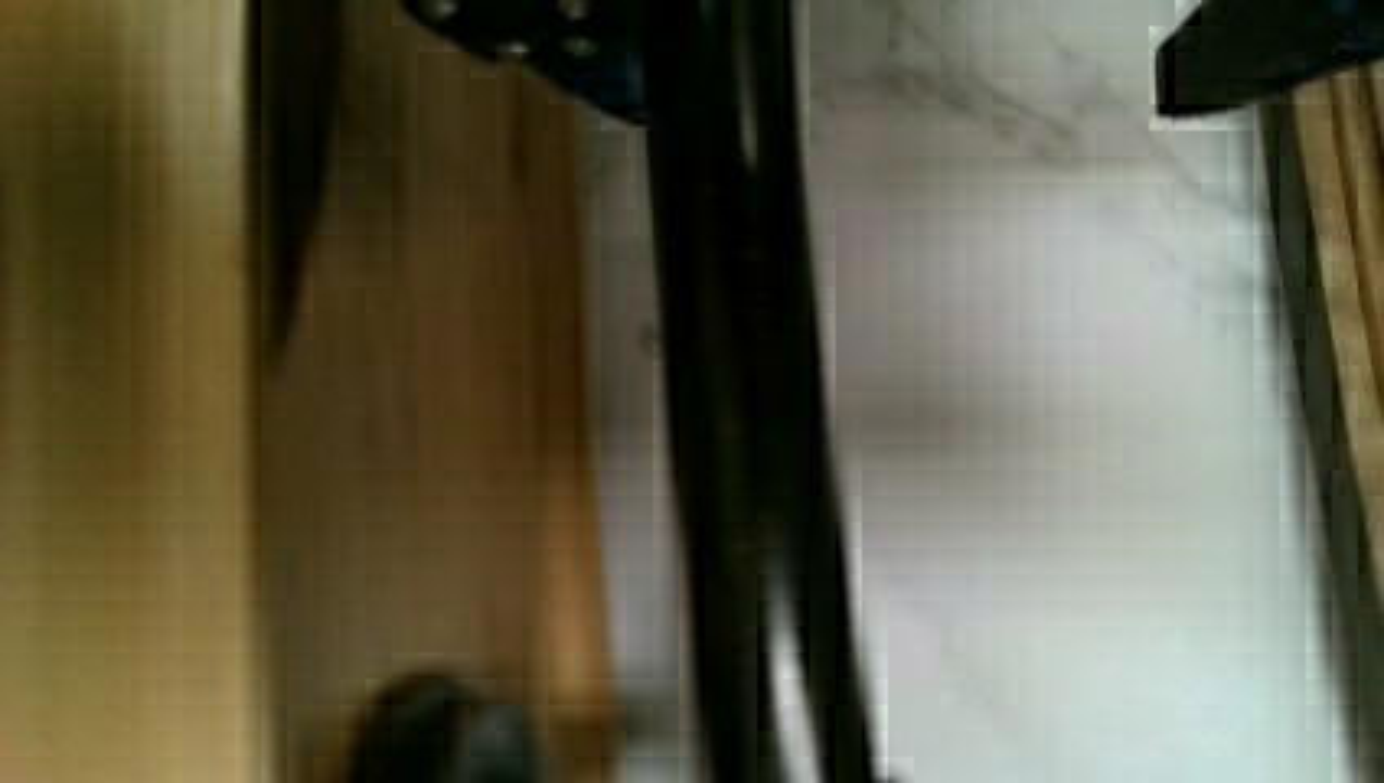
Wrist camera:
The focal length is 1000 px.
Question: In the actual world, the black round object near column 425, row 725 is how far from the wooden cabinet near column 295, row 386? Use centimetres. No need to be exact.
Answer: 4

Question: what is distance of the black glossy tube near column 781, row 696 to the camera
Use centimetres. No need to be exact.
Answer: 11

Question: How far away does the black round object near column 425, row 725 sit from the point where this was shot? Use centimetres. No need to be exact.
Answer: 12

